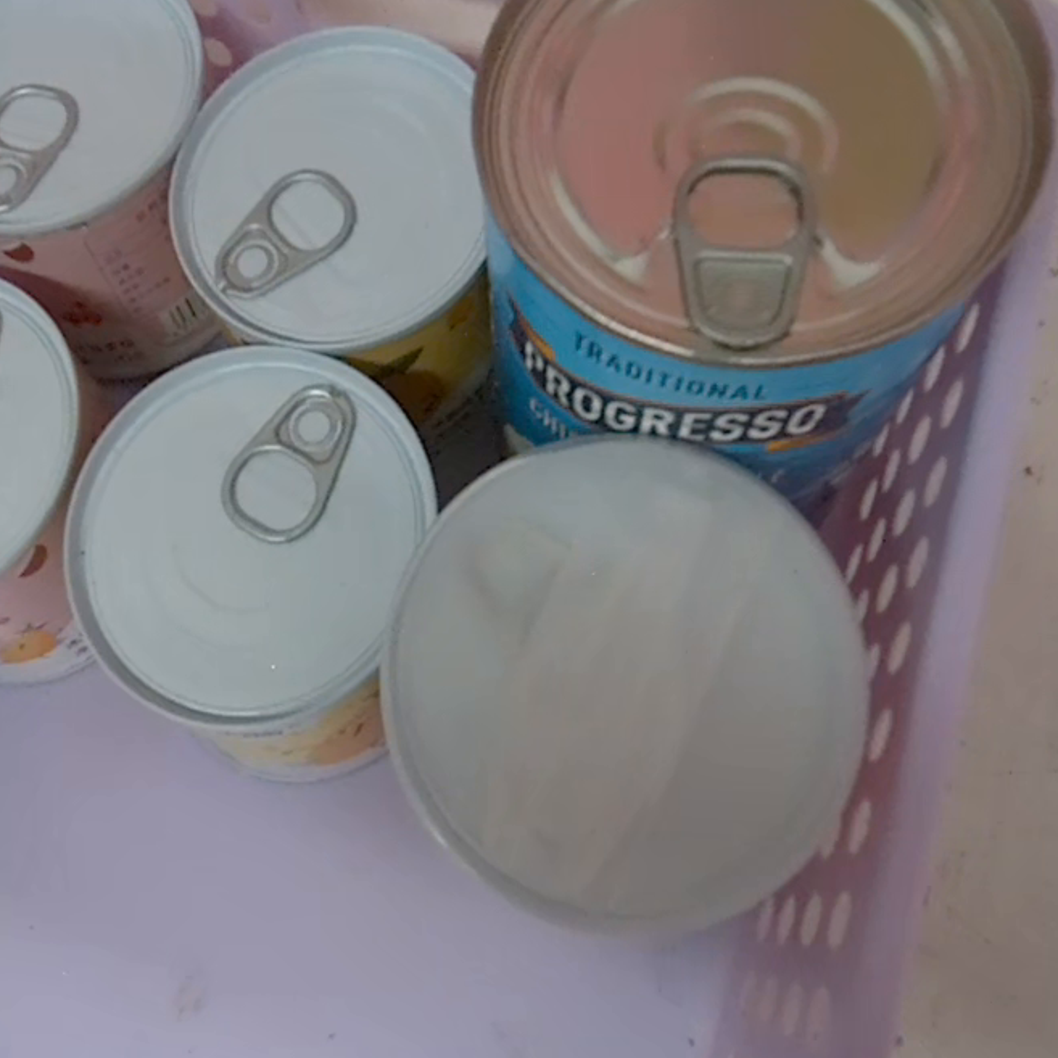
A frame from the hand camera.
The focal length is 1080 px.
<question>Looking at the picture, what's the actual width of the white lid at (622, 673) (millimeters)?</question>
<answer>Roughly 76 mm</answer>
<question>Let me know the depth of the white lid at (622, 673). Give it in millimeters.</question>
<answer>Roughly 174 mm</answer>
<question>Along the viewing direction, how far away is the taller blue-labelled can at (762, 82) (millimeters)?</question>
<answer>Roughly 176 mm</answer>
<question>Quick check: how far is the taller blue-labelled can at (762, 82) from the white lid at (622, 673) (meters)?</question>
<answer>Roughly 0.093 m</answer>
